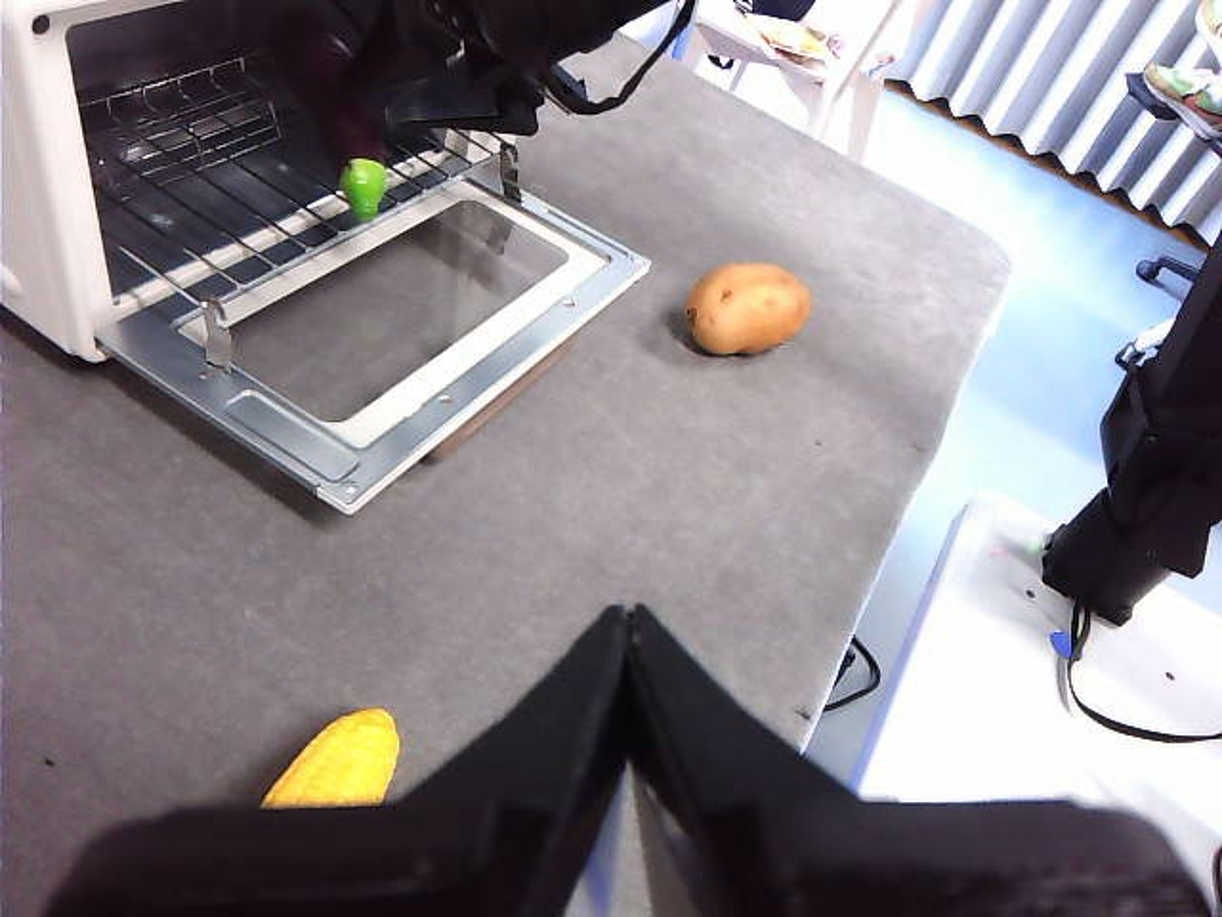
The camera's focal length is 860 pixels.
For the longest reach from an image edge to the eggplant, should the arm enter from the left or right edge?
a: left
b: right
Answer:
b: right
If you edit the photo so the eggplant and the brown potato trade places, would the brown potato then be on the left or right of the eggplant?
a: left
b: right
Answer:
a: left
